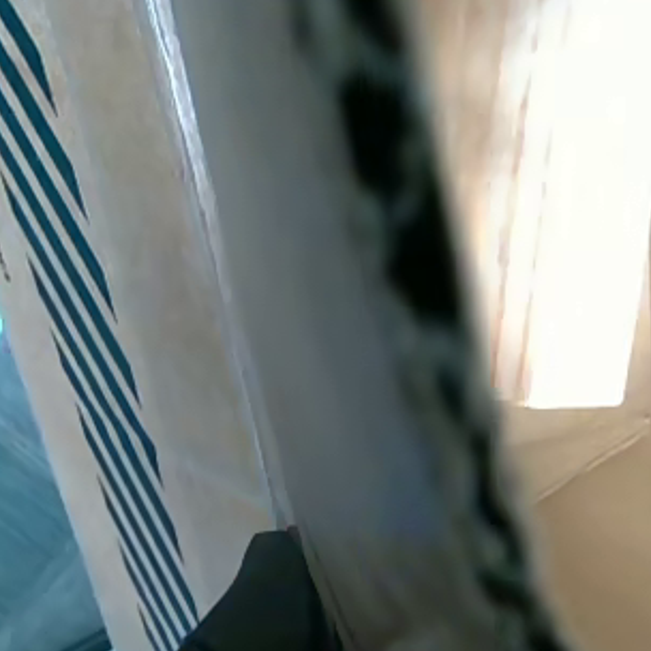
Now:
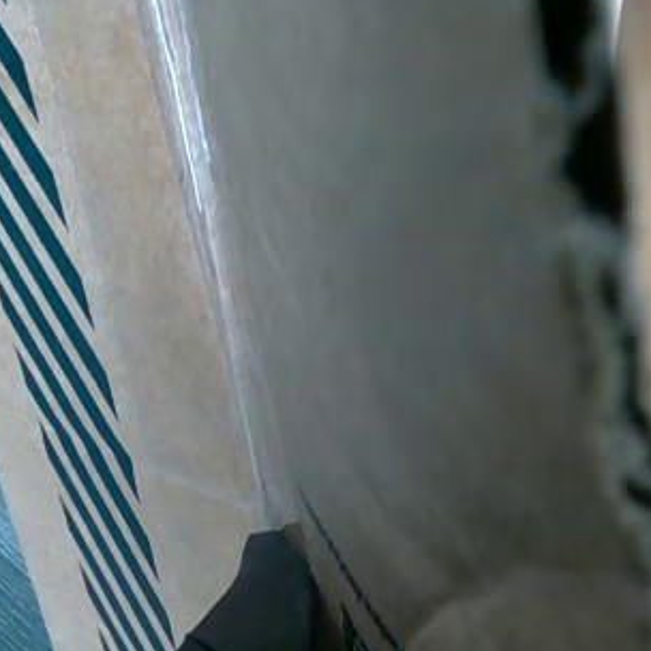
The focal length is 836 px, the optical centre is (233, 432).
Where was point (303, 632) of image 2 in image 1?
on the gripper
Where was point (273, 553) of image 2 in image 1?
on the gripper
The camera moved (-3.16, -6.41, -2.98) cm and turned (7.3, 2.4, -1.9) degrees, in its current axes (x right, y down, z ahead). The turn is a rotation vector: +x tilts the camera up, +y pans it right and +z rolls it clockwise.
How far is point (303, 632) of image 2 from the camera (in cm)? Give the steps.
In image 1: it moves with the camera, so can't triangulate
Estimated depth ≈ 7.7 cm
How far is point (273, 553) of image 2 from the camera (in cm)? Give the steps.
In image 1: it moves with the camera, so can't triangulate
Estimated depth ≈ 9.3 cm
